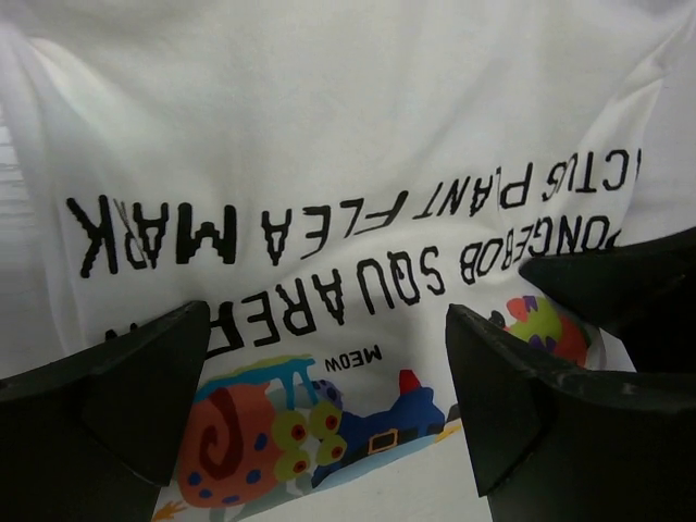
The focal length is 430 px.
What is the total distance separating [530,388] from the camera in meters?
0.082

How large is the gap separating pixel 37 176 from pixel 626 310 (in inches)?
10.47

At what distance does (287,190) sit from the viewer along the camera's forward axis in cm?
14.1

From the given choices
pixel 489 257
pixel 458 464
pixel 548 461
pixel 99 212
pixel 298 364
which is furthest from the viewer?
pixel 458 464

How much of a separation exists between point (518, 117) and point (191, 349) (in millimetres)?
162

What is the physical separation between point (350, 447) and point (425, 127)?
124 mm

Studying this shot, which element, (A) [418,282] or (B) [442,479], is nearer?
(A) [418,282]

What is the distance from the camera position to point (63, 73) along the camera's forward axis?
114mm

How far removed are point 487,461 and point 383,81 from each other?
4.84 inches

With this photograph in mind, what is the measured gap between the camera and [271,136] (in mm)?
135

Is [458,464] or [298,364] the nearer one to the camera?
[298,364]

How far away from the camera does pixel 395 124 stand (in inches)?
6.04

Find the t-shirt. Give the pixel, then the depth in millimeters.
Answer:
(326,141), 143 millimeters

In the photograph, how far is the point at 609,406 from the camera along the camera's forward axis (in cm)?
6.1

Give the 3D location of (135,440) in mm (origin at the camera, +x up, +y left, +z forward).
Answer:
(-41, 48, 99)

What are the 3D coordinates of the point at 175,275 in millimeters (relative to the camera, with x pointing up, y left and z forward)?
(-3, 52, 136)

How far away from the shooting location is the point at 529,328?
0.678ft

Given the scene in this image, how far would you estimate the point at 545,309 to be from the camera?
0.216 meters
